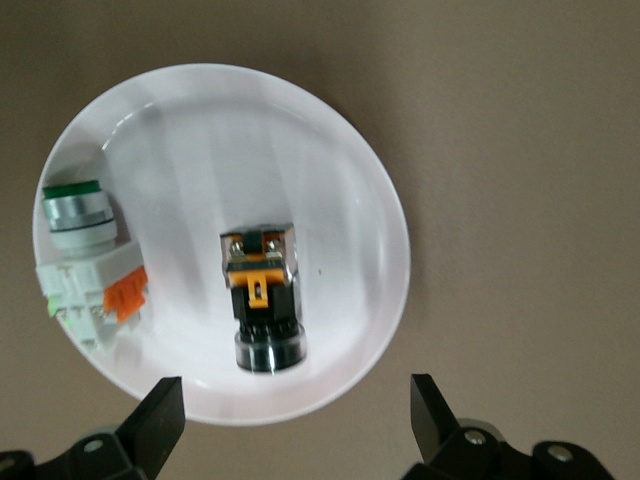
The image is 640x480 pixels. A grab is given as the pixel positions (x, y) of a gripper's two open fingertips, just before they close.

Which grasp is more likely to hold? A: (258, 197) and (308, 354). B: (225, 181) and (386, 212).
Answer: A

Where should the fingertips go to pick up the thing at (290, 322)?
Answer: [[223, 287], [321, 277]]

